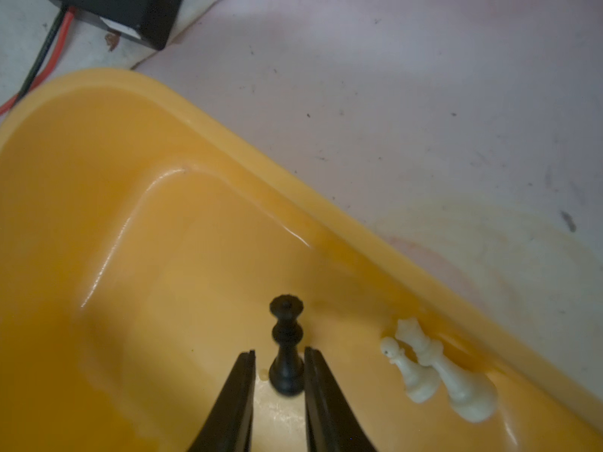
Is the spot at (313,61) nearer than 76 mm to the camera or not? Reply YES or NO.
=> NO
Along the viewing direction, how far away is the spot at (237,369)? [millimetres]
=> roughly 80 mm
Report the depth value at the spot at (130,382). [millimetres]
=> roughly 136 mm
whats closer to the camera the spot at (132,76) or the spot at (226,362)
=> the spot at (132,76)
How far away does the spot at (141,211) sit from the point where this was shot? [millimetres]
=> roughly 132 mm
Is distance camera to the spot at (43,67) smaller than 70 mm? Reply YES or NO.
=> NO
